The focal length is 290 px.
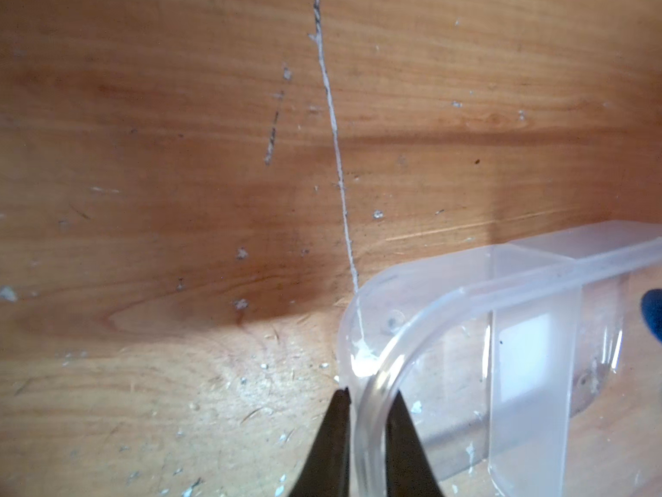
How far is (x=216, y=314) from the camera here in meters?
0.113

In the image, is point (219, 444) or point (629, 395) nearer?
point (219, 444)

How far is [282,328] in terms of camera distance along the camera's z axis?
0.396ft

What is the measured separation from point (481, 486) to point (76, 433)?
0.203 meters

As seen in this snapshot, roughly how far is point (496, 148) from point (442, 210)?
0.126 feet

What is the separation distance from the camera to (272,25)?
9.7 centimetres

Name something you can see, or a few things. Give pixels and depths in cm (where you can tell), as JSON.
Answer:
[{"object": "white label", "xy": [524, 360], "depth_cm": 15.9}, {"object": "divided lunch box", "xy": [550, 347]}]

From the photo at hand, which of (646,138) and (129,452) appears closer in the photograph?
(129,452)

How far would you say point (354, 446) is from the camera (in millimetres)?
89

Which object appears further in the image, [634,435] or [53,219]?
[634,435]

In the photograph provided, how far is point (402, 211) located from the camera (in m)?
0.122

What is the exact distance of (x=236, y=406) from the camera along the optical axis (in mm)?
123

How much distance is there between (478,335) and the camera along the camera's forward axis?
0.146 m

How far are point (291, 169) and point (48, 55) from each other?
7.0 cm

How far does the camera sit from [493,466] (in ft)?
0.562

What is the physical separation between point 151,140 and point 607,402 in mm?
301

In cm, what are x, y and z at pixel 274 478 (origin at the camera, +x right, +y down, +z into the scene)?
(-2.4, 9.5, 13.5)

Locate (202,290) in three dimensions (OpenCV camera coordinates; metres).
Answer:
(-0.045, 0.014, 0.110)
